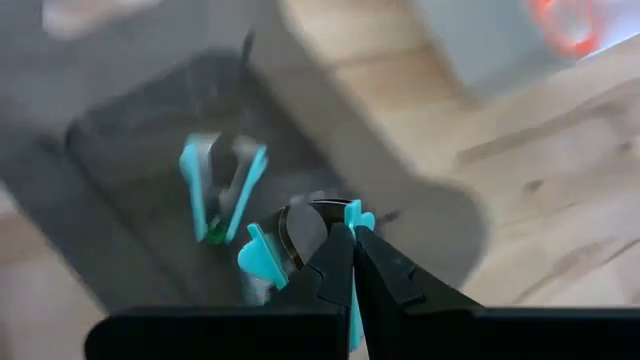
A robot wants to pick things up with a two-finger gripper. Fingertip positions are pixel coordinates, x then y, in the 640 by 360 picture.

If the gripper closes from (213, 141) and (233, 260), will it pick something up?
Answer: No

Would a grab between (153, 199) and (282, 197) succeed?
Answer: Yes

